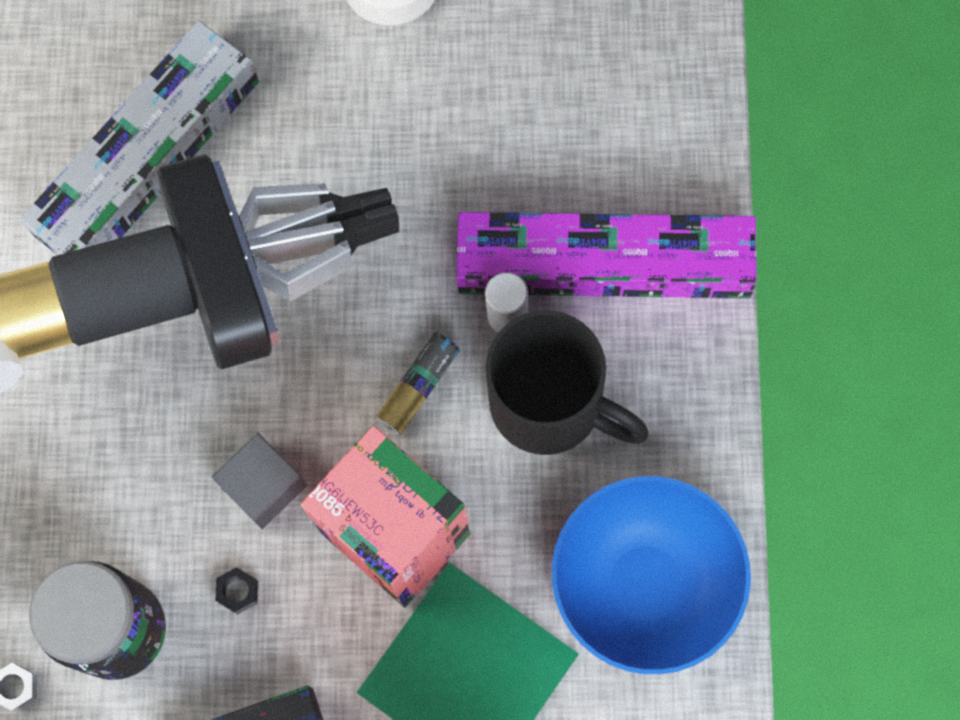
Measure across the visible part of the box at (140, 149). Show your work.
True size ≈ 18.5 cm
Endpoints: (51, 249), (233, 47)
Size in pixels = √((233 − 51)² + (249 − 47)²) = 272 px
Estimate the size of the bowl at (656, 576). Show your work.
True size ≈ 12.4 cm
Endpoints: (552, 576), (750, 576)
Size in pixels = 750 − 552 = 198 px
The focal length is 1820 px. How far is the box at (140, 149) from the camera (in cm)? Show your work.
Distance from the camera = focal length × true size / size in pixels = 1820 × 18.5 / 272 = 123.8 cm
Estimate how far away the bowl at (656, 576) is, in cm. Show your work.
Distance from the camera = focal length × true size / size in pixels = 1820 × 12.4 / 198 = 114.0 cm
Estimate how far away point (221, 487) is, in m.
1.172
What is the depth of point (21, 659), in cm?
118.4
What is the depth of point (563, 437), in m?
1.162
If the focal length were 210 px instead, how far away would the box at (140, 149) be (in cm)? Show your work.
Distance from the camera = focal length × true size / size in pixels = 210 × 18.5 / 272 = 14.3 cm
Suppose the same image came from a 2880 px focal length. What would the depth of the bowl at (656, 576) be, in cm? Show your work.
Distance from the camera = focal length × true size / size in pixels = 2880 × 12.4 / 198 = 180.4 cm
